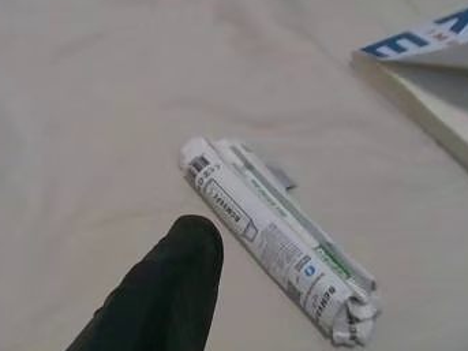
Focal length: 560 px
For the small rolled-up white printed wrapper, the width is 33 mm.
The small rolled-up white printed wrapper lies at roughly 273 mm from the camera.
